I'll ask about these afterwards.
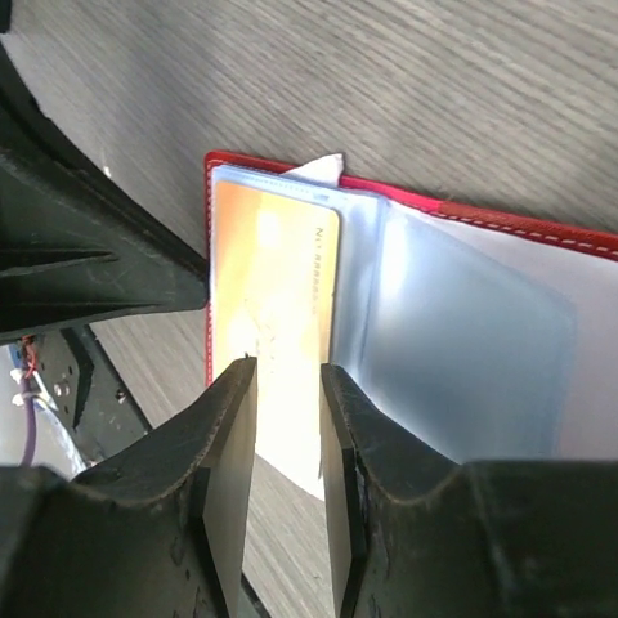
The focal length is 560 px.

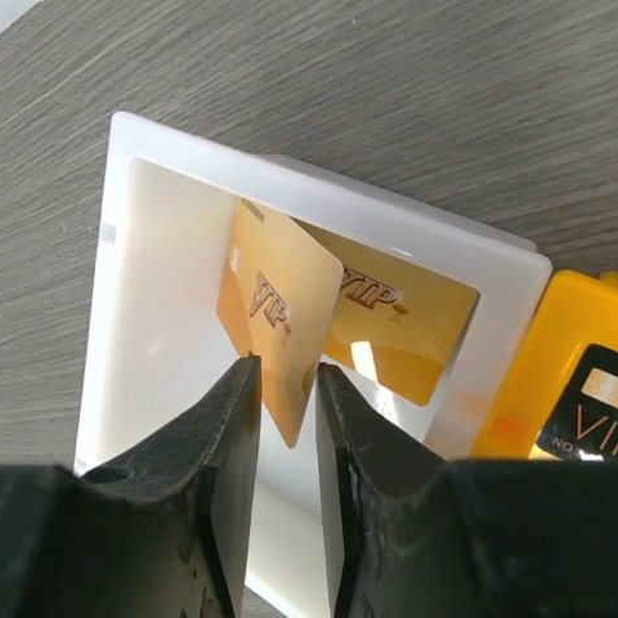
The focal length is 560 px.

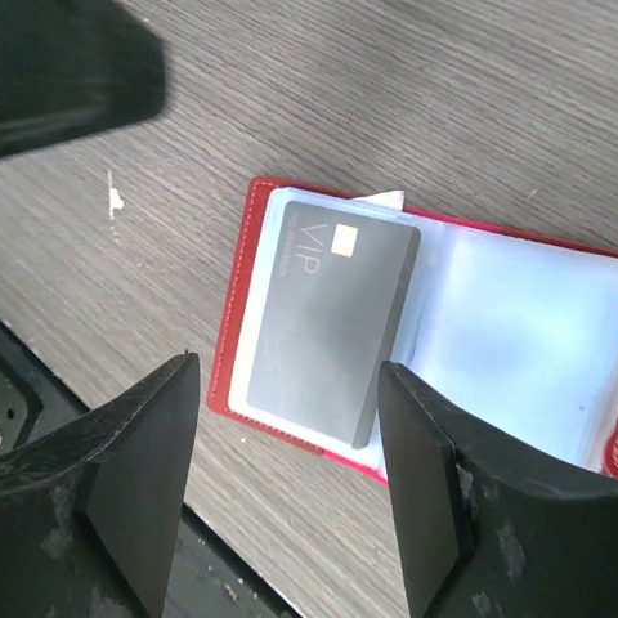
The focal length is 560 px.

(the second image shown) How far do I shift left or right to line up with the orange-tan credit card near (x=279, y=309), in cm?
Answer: Left: 0.1 centimetres.
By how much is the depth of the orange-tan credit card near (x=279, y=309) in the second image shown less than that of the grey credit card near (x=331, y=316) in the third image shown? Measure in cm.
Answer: 5.4 centimetres.
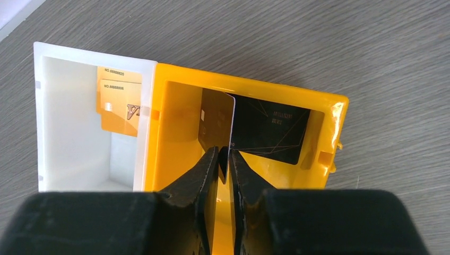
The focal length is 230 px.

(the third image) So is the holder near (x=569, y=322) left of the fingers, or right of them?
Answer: Right.
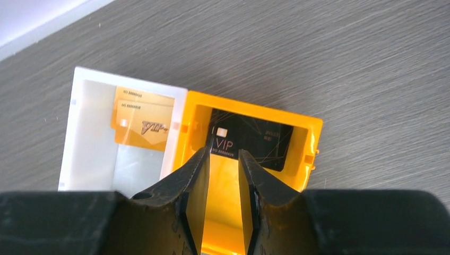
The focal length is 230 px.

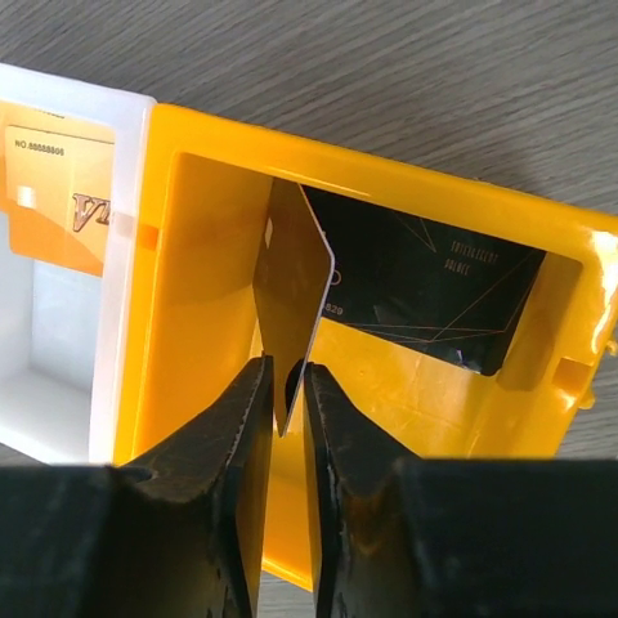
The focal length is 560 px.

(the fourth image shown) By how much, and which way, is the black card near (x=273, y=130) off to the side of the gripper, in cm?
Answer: Right: 4.2 centimetres.
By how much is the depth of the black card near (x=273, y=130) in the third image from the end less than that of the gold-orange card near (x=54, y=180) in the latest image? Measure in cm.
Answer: 3.1 centimetres.
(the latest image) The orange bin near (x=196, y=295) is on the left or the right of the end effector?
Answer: Left.
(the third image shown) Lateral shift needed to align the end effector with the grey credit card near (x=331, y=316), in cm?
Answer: Right: 1.7 centimetres.
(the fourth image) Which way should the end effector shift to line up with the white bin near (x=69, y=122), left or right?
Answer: Left.
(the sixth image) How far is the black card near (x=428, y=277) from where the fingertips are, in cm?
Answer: 6.6 centimetres.
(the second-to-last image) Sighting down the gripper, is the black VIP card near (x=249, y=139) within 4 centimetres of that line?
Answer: No.
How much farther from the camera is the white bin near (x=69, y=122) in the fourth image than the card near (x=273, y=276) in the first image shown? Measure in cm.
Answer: 5.5 centimetres.
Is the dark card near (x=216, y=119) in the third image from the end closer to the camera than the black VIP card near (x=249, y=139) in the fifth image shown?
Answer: Yes.
